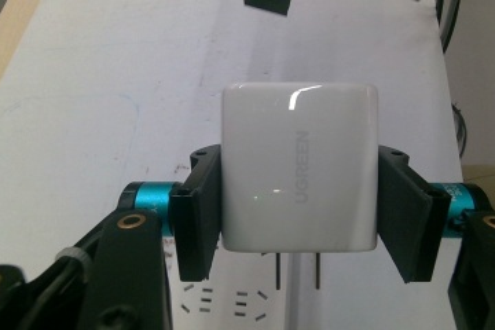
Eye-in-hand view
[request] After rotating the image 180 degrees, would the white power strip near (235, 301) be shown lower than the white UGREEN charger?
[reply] No
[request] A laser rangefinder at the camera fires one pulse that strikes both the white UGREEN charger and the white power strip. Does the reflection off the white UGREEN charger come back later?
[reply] No
